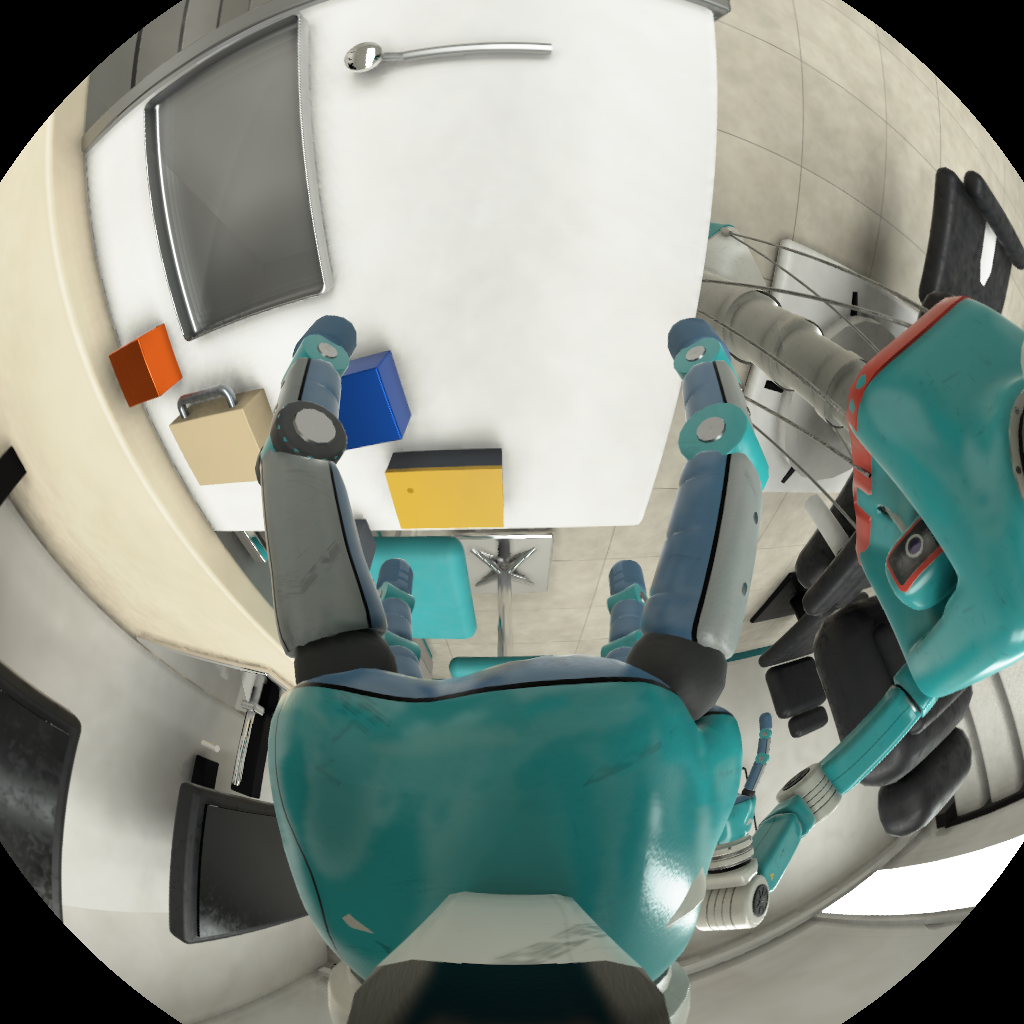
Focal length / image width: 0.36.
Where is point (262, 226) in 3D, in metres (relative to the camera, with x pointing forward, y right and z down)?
(0.215, -0.237, -0.272)

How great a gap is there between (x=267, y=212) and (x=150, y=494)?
0.420m

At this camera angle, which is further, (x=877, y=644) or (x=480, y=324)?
(x=877, y=644)

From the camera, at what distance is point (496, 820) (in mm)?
24

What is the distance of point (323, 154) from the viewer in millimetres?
181

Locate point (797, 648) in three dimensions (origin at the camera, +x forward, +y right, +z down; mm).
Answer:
(2161, 2274, 1087)

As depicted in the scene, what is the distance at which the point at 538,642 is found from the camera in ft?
8.601

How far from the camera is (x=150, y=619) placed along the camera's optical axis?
2.154 feet

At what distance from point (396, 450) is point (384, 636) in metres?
0.336

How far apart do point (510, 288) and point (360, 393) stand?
0.169 m

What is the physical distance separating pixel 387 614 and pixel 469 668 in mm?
1290

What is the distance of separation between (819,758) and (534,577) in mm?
3708

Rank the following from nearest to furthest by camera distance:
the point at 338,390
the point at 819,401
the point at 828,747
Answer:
the point at 338,390 < the point at 819,401 < the point at 828,747

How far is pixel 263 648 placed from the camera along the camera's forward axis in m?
0.682

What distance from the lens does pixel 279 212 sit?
0.689ft

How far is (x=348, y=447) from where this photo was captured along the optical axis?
350 mm

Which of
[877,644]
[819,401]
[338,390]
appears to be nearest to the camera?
[338,390]

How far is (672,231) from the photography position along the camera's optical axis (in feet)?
0.807

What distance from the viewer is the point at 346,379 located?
29.8cm

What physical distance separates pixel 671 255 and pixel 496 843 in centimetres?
39.1

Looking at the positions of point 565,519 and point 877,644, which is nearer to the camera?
point 565,519

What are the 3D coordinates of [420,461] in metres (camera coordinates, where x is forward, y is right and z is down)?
(0.400, -0.103, -0.057)

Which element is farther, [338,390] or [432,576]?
[432,576]
